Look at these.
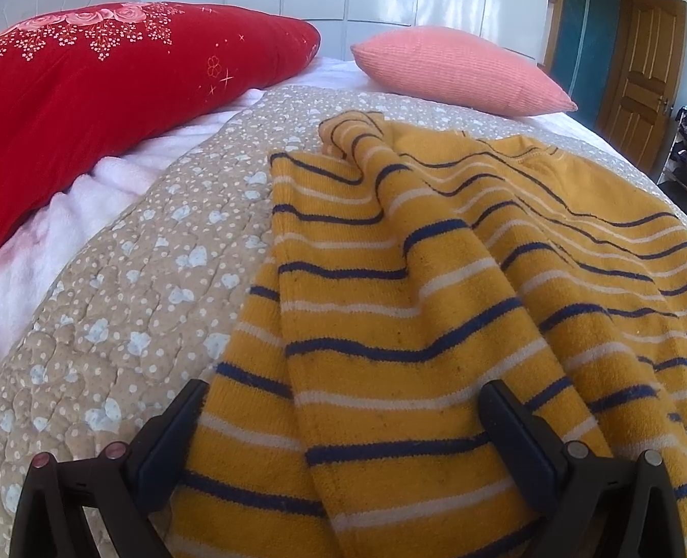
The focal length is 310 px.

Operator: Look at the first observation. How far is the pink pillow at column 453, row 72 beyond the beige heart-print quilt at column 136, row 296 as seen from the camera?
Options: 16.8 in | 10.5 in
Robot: 10.5 in
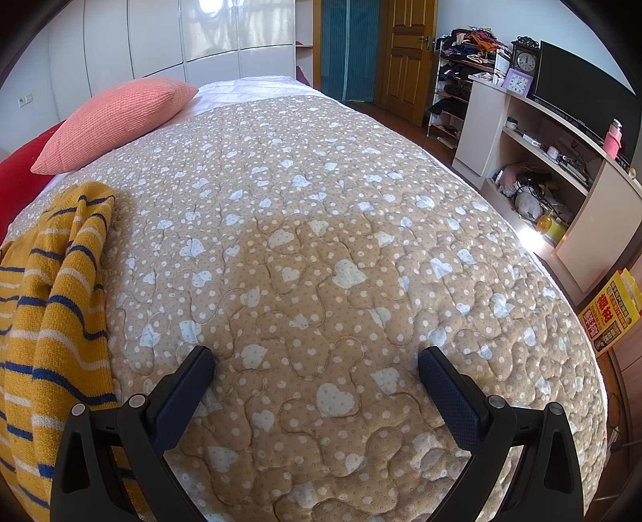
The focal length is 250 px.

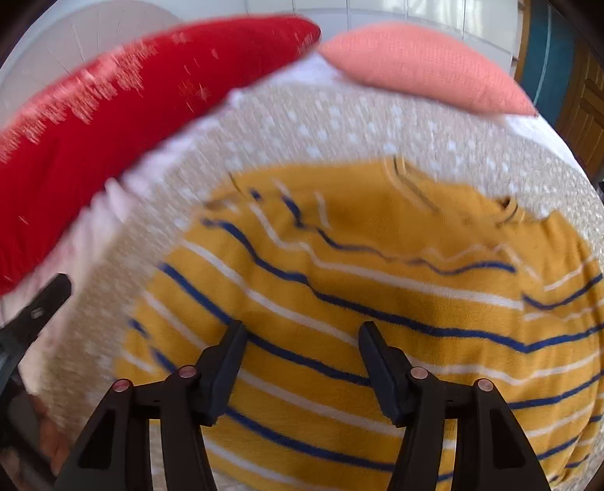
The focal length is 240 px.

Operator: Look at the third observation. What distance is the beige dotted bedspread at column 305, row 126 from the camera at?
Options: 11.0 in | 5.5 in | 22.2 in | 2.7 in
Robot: 11.0 in
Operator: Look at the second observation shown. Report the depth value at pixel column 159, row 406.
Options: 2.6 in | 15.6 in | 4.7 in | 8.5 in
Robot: 2.6 in
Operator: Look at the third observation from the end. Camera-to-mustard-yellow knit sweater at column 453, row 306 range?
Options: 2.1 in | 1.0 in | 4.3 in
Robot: 4.3 in
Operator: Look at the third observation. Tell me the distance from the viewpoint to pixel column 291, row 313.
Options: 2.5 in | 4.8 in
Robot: 4.8 in
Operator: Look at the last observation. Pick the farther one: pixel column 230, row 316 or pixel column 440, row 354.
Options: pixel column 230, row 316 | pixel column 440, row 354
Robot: pixel column 230, row 316
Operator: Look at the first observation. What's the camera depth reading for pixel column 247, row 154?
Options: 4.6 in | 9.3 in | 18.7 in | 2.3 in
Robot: 9.3 in
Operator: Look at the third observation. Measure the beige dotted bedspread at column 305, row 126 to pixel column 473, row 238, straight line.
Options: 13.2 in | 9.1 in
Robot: 9.1 in
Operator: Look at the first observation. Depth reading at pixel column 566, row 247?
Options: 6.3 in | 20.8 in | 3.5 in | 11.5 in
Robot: 6.3 in
